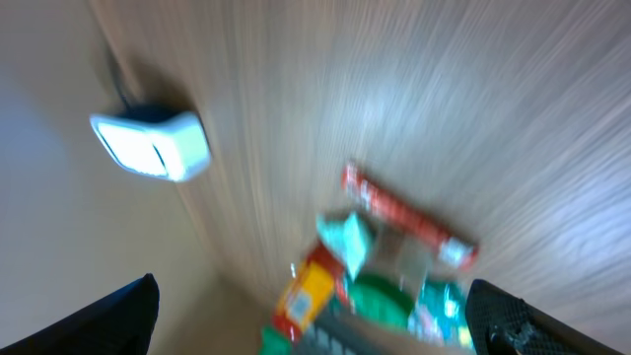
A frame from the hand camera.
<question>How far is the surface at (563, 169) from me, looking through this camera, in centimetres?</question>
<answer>21.0</answer>
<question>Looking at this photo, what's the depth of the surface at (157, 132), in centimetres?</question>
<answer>40.4</answer>
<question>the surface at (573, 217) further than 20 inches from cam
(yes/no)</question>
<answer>no</answer>
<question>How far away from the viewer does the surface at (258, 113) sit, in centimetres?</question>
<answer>35.6</answer>
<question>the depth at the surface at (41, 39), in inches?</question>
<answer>14.5</answer>
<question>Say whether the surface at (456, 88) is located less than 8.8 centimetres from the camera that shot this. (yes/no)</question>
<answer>no</answer>
